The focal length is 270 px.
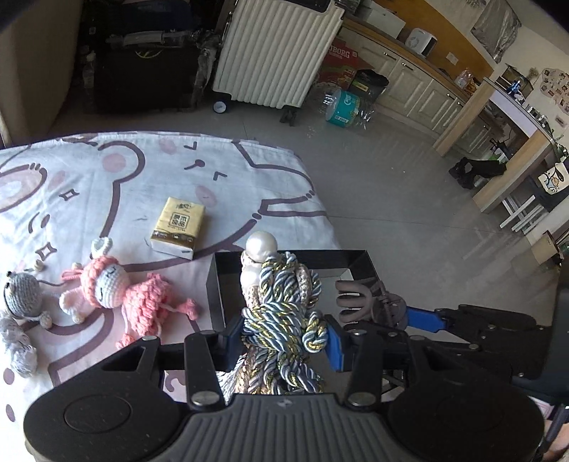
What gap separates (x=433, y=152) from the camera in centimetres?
155.7

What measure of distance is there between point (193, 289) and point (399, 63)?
67.97 inches

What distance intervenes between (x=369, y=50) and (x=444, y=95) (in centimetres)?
77.2

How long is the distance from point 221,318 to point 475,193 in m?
1.942

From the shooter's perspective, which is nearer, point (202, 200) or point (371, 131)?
point (202, 200)

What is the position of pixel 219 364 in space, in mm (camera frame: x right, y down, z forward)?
(-26, 42, 100)

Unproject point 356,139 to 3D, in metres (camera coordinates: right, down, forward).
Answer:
(0.331, -0.545, 1.089)

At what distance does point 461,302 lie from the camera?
75.7 cm

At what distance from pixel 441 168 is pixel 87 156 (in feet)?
5.849

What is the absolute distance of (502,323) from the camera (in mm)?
142

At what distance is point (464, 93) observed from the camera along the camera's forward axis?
137.6cm

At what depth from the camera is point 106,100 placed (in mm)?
586

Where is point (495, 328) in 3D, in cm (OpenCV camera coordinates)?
(14.9, 4.9, 13.7)

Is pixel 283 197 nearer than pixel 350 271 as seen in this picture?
No

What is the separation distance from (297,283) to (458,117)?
201.8 cm

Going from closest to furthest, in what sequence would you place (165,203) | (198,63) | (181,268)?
(181,268), (165,203), (198,63)

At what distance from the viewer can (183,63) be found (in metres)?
0.604

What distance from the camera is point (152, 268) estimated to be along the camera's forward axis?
0.945ft

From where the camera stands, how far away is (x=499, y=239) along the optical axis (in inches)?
50.57

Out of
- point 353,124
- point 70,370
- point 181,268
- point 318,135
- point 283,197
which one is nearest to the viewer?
point 70,370

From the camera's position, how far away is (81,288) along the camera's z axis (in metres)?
0.220

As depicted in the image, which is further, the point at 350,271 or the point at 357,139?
the point at 357,139

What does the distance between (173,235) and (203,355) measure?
24.2 cm
